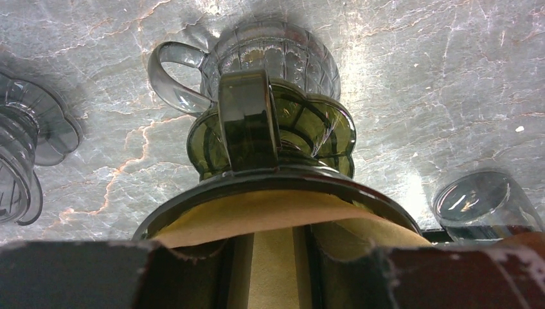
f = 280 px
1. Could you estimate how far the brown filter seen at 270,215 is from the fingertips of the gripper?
I'd put it at 8.4 centimetres.
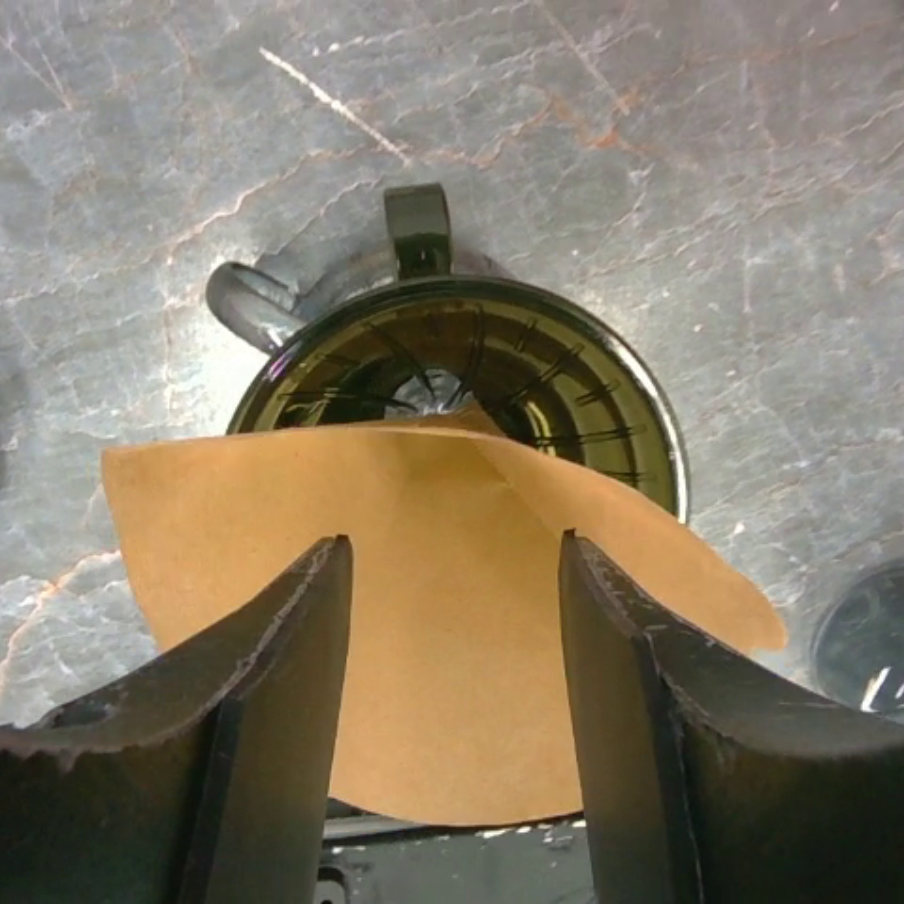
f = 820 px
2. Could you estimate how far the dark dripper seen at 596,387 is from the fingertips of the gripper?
I'd put it at 6.1 centimetres.
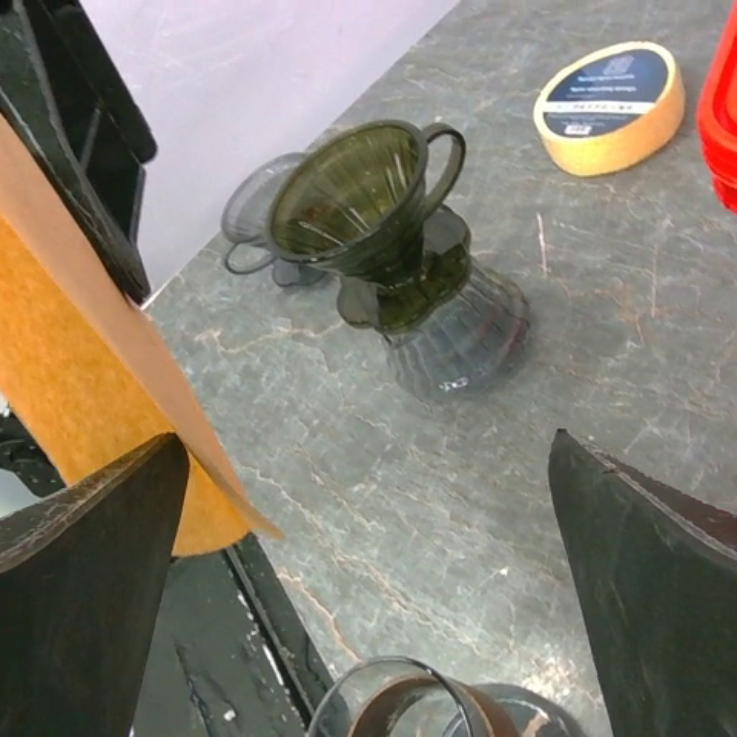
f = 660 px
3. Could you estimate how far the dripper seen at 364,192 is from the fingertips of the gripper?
I'd put it at 28.7 centimetres.
